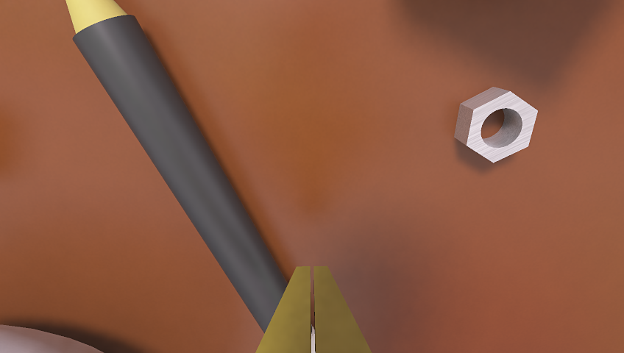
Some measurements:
> Which is farther out, point (50, 257) or the nut at (509, 131)?
point (50, 257)
> Point (243, 336) — depth in inches? Just the number.
4.9
> I'd like the distance from the camera to the marker at (178, 150). In inches, please. Just the number.
3.2
> Give me the depth of point (392, 330). In inches, please. Just the number.
4.8
